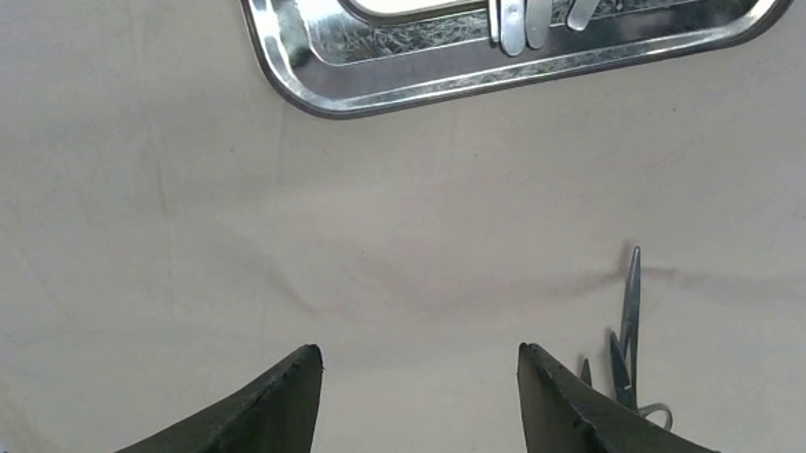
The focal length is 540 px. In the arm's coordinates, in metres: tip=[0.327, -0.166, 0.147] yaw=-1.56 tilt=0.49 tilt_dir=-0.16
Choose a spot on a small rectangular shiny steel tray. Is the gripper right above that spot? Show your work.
Small rectangular shiny steel tray: pixel (373, 18)
Going straight down, the gripper lands at: (406, 217)
Offset right in the image ~ -0.013 m
Offset up in the image ~ 0.091 m
Image right, in the arm's axes = (cos(yaw), sin(yaw)) = (cos(-1.56), sin(-1.56)) = (0.011, -1.000)
Image up, in the arm's axes = (-sin(yaw), cos(yaw)) = (1.000, 0.011)
Move = offset right * image right + offset up * image up = -0.013 * (0.011, -1.000) + 0.091 * (1.000, 0.011) = (0.091, 0.014) m
New position = tip + move = (0.327, -0.166) + (0.091, 0.014) = (0.418, -0.152) m
Distance to move = sqrt(0.091**2 + 0.014**2) = 0.092 m
Lined up (within 0.02 m)? 0.092 >= 0.02, so no
